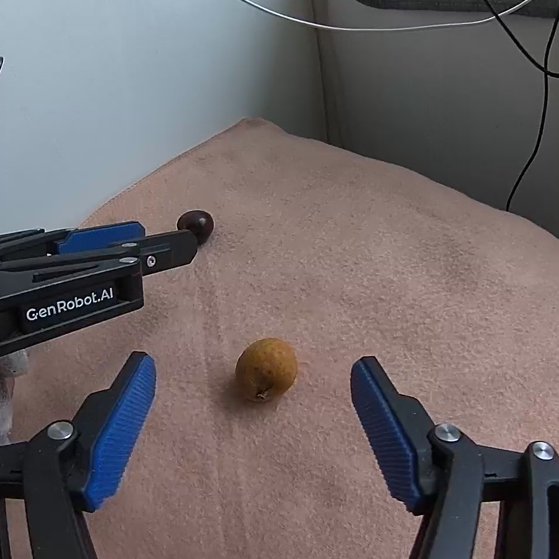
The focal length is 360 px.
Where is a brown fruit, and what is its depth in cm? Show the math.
Position in the image: (265, 372)
Opposite edges: (235, 379), (296, 359)
Apparent size = √((296 - 235)² + (379 - 359)²) = 64 px
Actual size ≈ 2.8 cm
Depth = focal length × actual size / apparent size = 360 × 2.8 / 64 = 15.7 cm
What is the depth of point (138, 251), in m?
0.150
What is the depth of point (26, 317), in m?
0.096
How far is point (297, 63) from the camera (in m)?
0.370
